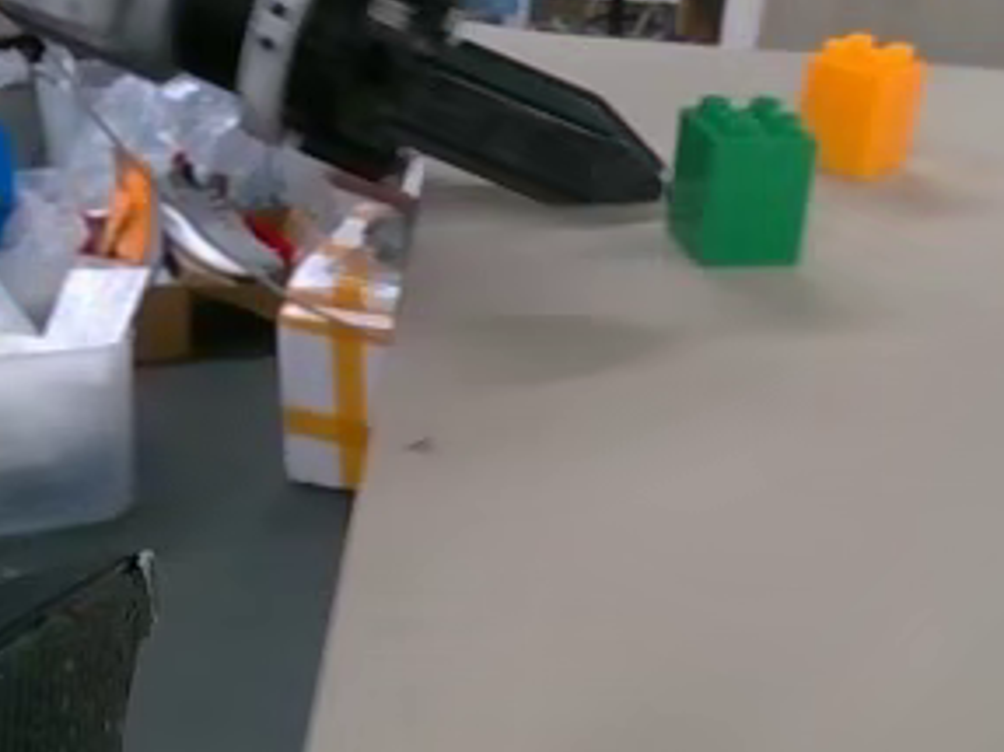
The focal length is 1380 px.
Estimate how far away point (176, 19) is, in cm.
38.8
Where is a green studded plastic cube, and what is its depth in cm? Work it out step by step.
Location: (743, 183)
Opposite edges: (741, 106), (741, 264)
Apparent size = 264 - 106 = 158 px
Real size ≈ 4.6 cm
Distance from the camera = focal length * real size / apparent size = 1380 * 4.6 / 158 = 40.2 cm
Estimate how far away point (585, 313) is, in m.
0.371
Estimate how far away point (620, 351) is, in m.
0.353
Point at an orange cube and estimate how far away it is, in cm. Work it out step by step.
Location: (858, 99)
Opposite edges: (846, 176), (874, 39)
Apparent size = sqrt((874 - 846)^2 + (176 - 39)^2) = 140 px
Real size ≈ 4.8 cm
Distance from the camera = focal length * real size / apparent size = 1380 * 4.8 / 140 = 47.3 cm
